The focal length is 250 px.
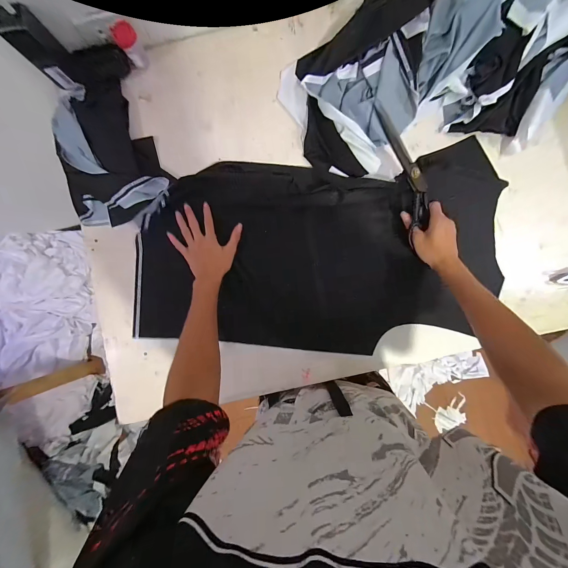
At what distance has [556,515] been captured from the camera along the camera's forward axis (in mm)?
187

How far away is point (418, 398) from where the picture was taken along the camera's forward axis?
130.7 centimetres

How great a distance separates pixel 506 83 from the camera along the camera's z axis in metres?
0.487

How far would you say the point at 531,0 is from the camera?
463 millimetres

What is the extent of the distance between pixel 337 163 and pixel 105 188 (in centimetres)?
51.0

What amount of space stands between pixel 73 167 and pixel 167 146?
210mm

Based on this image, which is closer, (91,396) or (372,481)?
(372,481)

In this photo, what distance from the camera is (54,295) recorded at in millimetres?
1374

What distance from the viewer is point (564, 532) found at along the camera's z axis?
7.06 inches

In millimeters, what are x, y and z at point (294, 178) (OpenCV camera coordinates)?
(22, -224, 538)

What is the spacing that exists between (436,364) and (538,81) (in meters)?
1.177

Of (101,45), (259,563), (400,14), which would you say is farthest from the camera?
(101,45)

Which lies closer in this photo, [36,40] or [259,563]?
[259,563]

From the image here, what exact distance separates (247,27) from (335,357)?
2.565ft

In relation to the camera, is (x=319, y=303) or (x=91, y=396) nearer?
(x=319, y=303)

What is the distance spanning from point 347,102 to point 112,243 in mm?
595

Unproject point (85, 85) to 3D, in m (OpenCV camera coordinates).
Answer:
(-0.451, -0.451, 0.578)

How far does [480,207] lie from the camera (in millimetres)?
537

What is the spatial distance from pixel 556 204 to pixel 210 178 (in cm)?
76.0

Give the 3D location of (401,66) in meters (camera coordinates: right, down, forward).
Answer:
(0.237, -0.440, 0.515)

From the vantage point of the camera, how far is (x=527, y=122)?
1.667ft

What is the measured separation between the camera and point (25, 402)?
46.07 inches

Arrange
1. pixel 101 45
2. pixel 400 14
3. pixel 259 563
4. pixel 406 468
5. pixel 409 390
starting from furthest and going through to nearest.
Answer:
1. pixel 409 390
2. pixel 101 45
3. pixel 400 14
4. pixel 406 468
5. pixel 259 563
